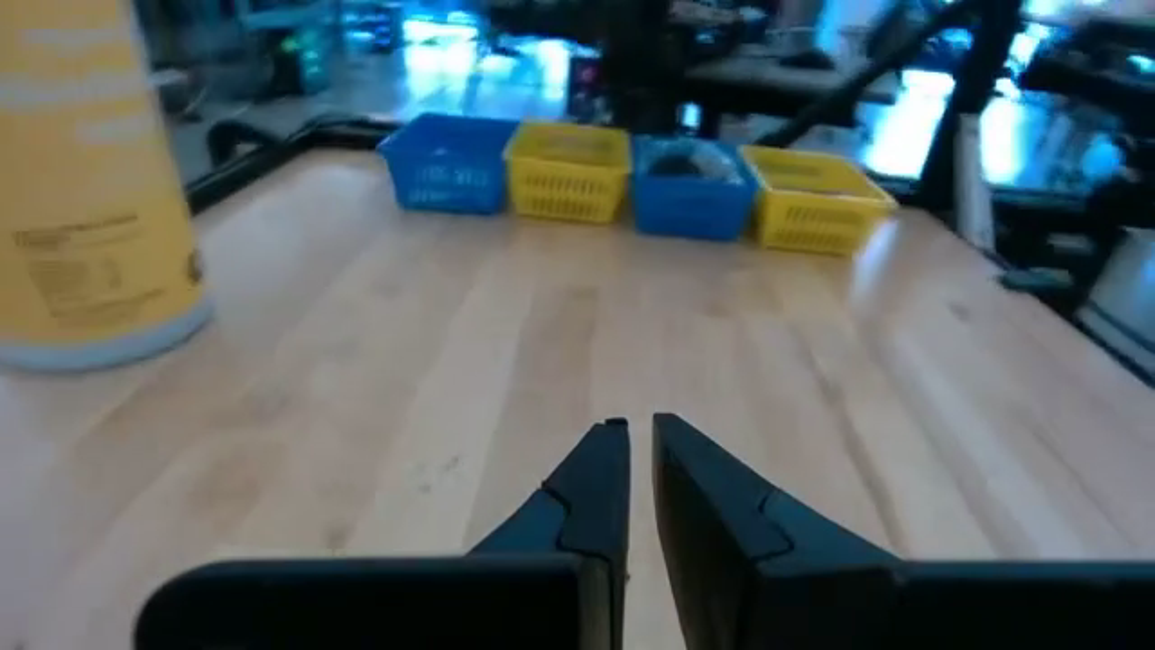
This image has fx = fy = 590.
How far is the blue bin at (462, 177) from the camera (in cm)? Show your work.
True size: about 10.4 cm
Edge pixels: (386, 158), (504, 168)
Size in pixels = sqrt((504 - 386)^2 + (168 - 158)^2) = 118 px
Distance = focal length * true size / size in pixels = 590 * 10.4 / 118 = 52.0 cm
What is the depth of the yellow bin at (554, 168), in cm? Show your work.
True size: about 10.4 cm
Edge pixels: (510, 166), (627, 177)
Size in pixels = sqrt((627 - 510)^2 + (177 - 166)^2) = 118 px
Distance = focal length * true size / size in pixels = 590 * 10.4 / 118 = 52.0 cm
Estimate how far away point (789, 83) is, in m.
0.939
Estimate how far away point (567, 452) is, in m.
0.291
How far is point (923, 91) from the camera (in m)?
0.626
